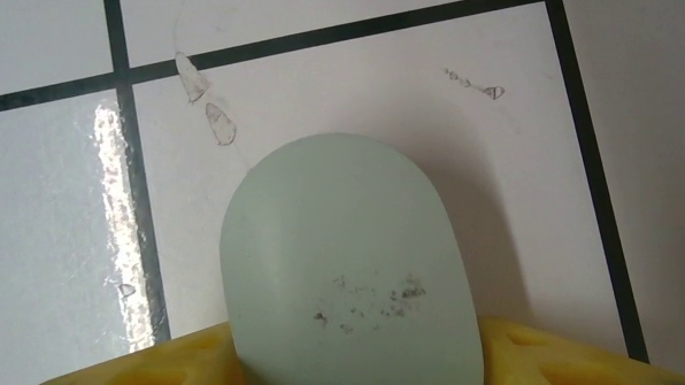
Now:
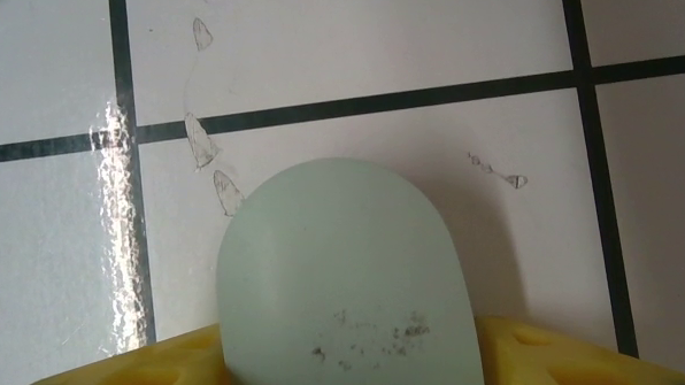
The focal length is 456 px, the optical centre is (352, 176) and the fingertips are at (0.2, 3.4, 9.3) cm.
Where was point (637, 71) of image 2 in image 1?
out of view
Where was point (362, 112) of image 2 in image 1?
[343, 38]
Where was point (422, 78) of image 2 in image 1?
[397, 3]
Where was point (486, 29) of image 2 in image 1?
out of view
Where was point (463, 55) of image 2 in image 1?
out of view
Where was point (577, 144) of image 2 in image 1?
[550, 56]
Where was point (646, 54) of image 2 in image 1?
out of view
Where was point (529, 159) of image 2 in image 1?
[504, 71]
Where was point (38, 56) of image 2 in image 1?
[32, 10]
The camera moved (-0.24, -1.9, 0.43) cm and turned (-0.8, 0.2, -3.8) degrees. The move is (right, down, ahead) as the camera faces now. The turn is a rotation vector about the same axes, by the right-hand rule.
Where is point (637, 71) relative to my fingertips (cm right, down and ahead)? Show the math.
Same point in image 1: out of view, so can't triangulate
Estimated depth ≈ 9.7 cm
Right of the camera = (x - centre x) × depth / focal length = (637 - 352) × 9.7 / 456 = 6.1 cm
Down from the camera = (y - centre y) × depth / focal length = (71 - 176) × 9.7 / 456 = -2.2 cm
Offset = (right, down, depth) - fingertips = (6.1, -2.2, 9.7) - (0.2, 3.4, 9.3) = (5.9, -5.6, 0.4) cm
Would the fingertips close on that exact spot? no
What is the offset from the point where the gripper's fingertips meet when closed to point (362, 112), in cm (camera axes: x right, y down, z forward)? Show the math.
Same point in image 1: (343, 38)
Lens distortion: small
With the camera's turn undone = (343, 38) rotated by (0.8, -0.2, 3.8) degrees = (351, 31)
Parallax in y = 31 - 112 = -81 px
Pixels from centre = 31 - 176 = -145 px
Depth = (focal length × move down - pixels from centre × move ahead) / parallax = (456 × (-1.9) - (-145) × 0.43) / (-81) = (-866.4 - (-62.35)) / (-81) = -804.05 / (-81) = 9.9 cm
Right of the camera = (x - centre x) × depth / focal length = (362 - 352) × 9.9 / 456 = 0.2 cm
Down from the camera = (y - centre y) × depth / focal length = (112 - 176) × 9.9 / 456 = -1.4 cm
Offset = (right, down, depth) - fingertips = (0.2, -1.4, 9.9) - (0.2, 3.4, 9.3) = (0.0, -4.8, 0.6) cm
Would the fingertips close on that exact spot? no
